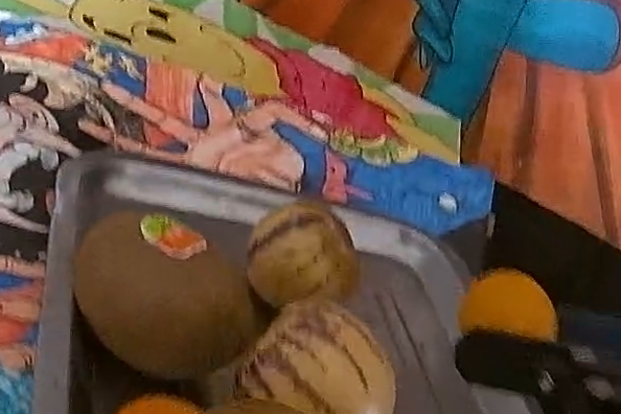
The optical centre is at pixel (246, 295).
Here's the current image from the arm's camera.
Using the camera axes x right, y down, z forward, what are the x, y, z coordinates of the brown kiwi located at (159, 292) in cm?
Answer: (-2.6, -0.8, 23.8)
